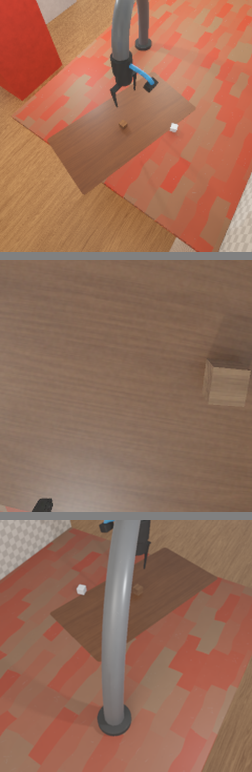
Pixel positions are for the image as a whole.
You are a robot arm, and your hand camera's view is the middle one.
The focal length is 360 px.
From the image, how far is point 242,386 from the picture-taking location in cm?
23.4

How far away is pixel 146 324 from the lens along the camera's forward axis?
0.250 metres

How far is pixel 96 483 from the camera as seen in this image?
0.290 m

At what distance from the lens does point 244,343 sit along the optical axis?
0.251 metres

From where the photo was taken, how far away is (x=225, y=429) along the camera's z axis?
27.2 centimetres

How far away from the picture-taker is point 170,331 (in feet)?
0.823

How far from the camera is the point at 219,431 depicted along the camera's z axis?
10.72 inches

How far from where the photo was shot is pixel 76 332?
25.4 cm

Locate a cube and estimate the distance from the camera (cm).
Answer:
[226, 383], 23.4 cm
